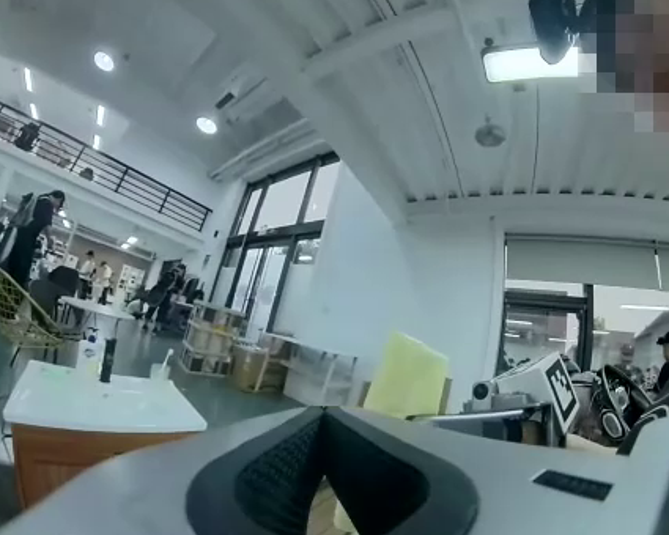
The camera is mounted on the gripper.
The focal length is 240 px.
Operator: Out of point (189,306) and point (183,225), which one is the farther away?
Robot: Point (183,225)
Operator: i need the depth for point (197,186)
No need to be exact. Write numbers in words.
Robot: Five hundred seventy-seven centimetres
Operator: How far is point (493,337) from where the picture was taken? No need to be exact. Write numbers in words.
Robot: One hundred ninety-two centimetres
